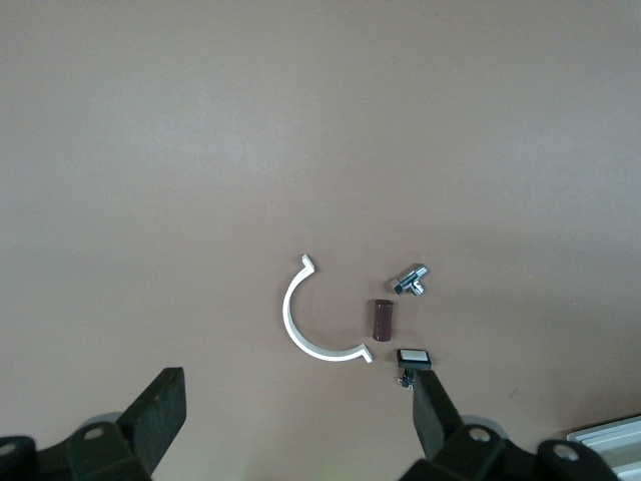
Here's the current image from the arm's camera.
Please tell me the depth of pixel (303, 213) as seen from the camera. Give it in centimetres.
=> 61 cm
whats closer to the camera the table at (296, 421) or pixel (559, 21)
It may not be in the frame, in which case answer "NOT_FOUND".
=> pixel (559, 21)
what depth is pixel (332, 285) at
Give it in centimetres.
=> 63 cm
